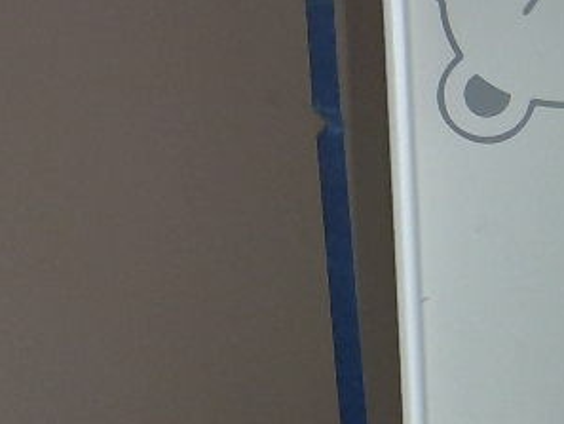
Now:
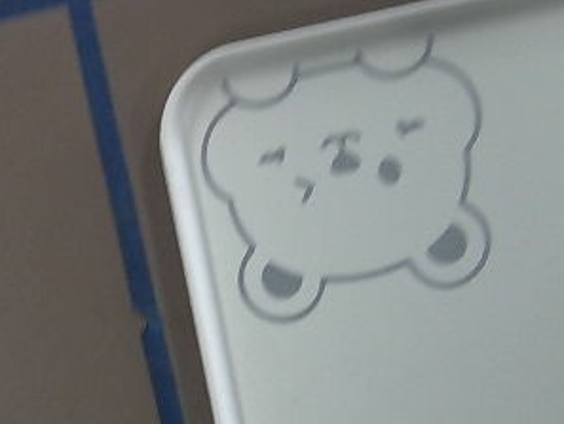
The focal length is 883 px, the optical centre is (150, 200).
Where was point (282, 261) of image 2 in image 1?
[490, 76]
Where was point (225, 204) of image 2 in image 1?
[436, 3]
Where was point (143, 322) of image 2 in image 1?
[322, 123]
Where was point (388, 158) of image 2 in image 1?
out of view
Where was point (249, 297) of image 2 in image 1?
[447, 110]
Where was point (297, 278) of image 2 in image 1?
[504, 97]
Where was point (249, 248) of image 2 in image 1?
[456, 56]
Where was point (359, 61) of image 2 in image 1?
out of view
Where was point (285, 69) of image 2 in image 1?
out of view
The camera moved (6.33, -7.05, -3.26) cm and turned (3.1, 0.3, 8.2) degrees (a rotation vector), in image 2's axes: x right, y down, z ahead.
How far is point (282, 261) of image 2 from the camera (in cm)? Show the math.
Same point in image 1: (490, 76)
Lens distortion: small
Without the rotation = (490, 76) rotated by (-3.1, -0.3, -8.2) degrees = (465, 78)
Shift in x = 465 - 282 = 183 px
Pixels from centre = 465 - 150 = 315 px
Depth = (focal length * move right - pixels from centre * move ahead) / shift = (883 * 6.33 - 315 * (-3.26)) / 183 = (5589.39 - (-1026.9)) / 183 = 6616.29 / 183 = 36.2 cm
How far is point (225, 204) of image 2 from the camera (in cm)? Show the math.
Same point in image 1: (436, 3)
Lens distortion: small
Without the rotation = (436, 3) rotated by (-3.1, -0.3, -8.2) degrees = (400, 15)
Shift in y = 15 - 204 = -189 px
Pixels from centre = 15 - 200 = -185 px
Depth = (focal length * move down - pixels from centre * move ahead) / shift = (883 * (-7.05) - (-185) * (-3.26)) / (-189) = (-6225.15 - 603.1) / (-189) = -6828.25 / (-189) = 36.1 cm
